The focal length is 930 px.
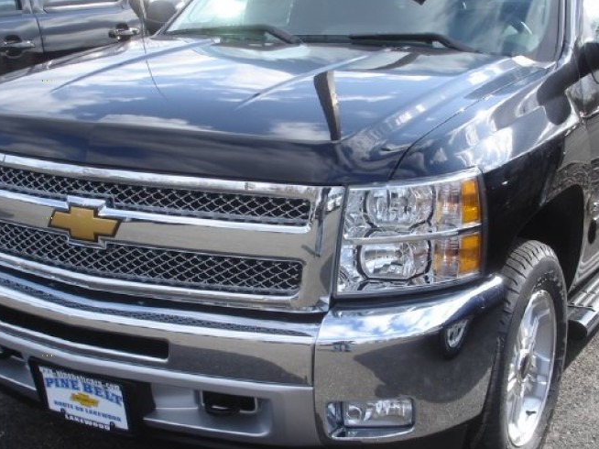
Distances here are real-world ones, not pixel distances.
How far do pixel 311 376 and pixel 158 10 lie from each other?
271 cm

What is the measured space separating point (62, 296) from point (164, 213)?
17.7 inches

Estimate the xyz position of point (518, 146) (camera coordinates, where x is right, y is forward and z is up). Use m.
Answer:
(0.68, 2.87, 0.24)

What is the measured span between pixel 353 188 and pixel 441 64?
989mm

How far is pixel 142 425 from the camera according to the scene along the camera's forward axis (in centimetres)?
276

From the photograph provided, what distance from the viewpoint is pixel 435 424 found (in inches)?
104

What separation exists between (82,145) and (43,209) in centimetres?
25

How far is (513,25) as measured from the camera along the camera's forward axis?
363 centimetres

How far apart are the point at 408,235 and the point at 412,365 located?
35cm

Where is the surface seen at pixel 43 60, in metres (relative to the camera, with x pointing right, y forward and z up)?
(-1.63, 6.00, 1.04)

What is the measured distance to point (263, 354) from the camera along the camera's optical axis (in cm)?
249

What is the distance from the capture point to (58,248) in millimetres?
2859

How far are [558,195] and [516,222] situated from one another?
1.74ft

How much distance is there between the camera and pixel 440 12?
371cm

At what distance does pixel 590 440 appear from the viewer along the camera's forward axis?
356 cm

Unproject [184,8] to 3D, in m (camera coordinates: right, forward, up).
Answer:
(-0.54, 4.44, 1.02)

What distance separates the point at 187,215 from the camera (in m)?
2.60

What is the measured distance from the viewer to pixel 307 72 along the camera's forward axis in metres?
3.18
